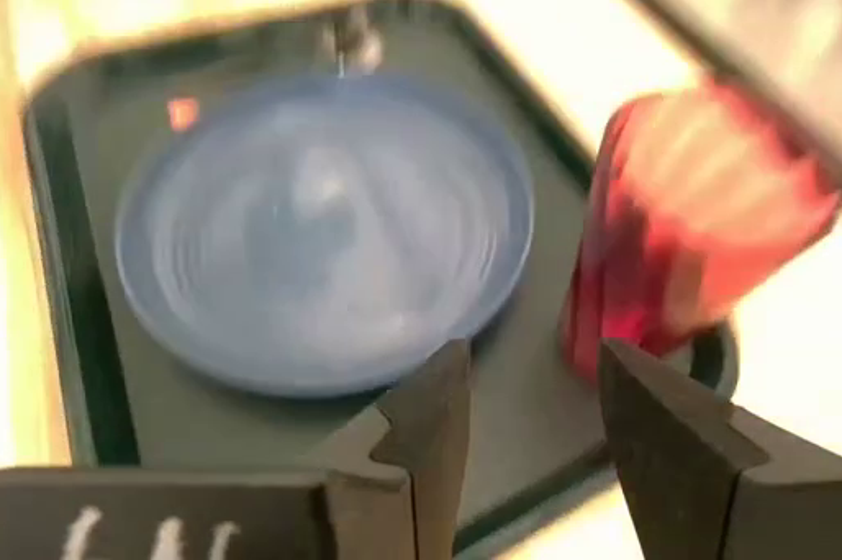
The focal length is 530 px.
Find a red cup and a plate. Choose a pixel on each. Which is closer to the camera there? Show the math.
Red cup: at (665, 246), depth ≈ 18.5 cm
Plate: at (323, 234), depth ≈ 32.8 cm
Comparison: 18.5 < 32.8
Closer to the camera: red cup
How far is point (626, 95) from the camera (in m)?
0.43
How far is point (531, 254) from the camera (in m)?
0.34
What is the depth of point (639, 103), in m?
0.21
